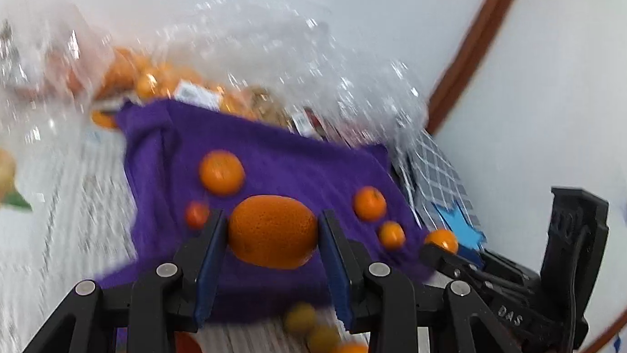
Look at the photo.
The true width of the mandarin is 4.2 cm.
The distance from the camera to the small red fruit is 20.8 cm.
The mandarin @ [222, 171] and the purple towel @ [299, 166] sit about 14.2 cm from each other.
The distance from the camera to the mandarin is 24.8 cm.
